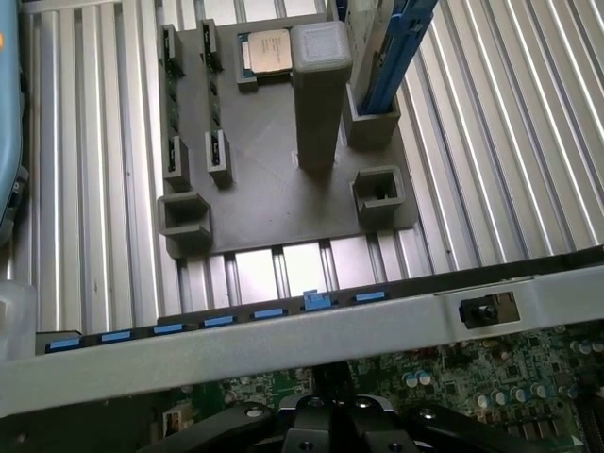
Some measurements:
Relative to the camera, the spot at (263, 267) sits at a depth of 12.0 in.
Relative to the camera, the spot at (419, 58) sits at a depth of 13.9 in.
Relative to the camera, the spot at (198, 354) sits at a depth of 4.8 in.
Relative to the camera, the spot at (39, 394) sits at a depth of 4.7 in.
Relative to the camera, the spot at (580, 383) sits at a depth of 10.1 in.
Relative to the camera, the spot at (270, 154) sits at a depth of 12.7 in.
